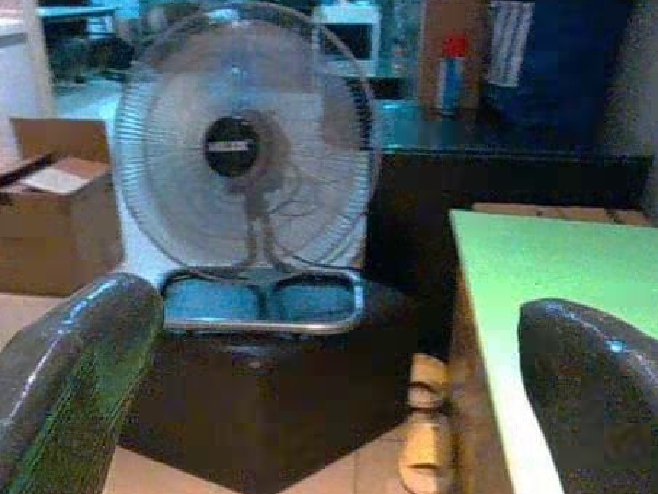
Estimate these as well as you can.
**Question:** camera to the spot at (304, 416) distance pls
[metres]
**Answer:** approx. 0.968 metres

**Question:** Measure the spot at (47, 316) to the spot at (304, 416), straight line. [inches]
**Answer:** approx. 36.6 inches

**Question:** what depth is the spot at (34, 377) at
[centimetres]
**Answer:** approx. 6.7 centimetres

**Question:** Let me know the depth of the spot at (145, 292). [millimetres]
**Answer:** approx. 98 millimetres

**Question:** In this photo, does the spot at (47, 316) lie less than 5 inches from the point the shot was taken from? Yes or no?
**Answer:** yes

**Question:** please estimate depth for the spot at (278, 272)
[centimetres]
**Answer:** approx. 102.7 centimetres

